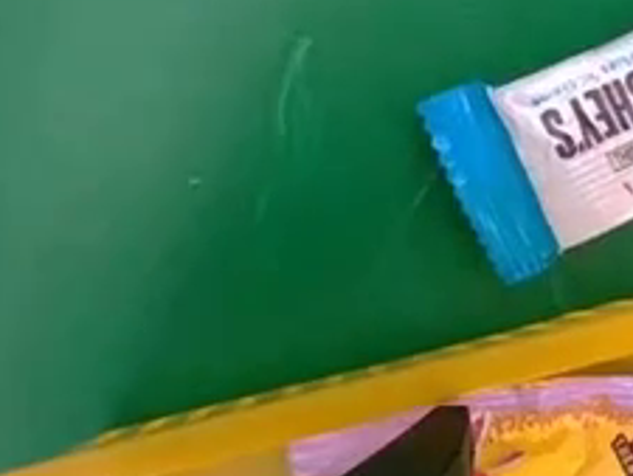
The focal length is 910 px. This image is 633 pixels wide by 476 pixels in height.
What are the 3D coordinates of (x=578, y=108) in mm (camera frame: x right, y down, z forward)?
(43, -21, 146)

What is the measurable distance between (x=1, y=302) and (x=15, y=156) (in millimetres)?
24

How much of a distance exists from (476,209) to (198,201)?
4.6 centimetres

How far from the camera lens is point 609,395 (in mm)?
153

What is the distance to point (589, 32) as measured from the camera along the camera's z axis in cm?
15.7

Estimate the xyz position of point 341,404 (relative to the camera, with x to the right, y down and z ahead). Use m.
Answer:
(0.003, 0.018, 0.099)

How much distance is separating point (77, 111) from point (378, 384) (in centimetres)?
8.0

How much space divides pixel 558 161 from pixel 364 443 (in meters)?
0.056

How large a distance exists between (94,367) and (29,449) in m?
0.018

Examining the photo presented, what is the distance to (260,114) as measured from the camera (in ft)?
0.515

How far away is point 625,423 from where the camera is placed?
0.501 feet

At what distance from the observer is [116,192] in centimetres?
15.8

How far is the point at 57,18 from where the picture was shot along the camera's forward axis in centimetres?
15.4

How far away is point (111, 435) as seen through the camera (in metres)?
0.160

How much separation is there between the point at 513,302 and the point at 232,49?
0.212 ft

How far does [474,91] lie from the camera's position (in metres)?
0.148

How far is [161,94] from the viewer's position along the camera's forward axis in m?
0.156

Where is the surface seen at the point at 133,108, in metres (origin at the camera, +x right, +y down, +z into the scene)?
(-0.028, -0.020, 0.156)
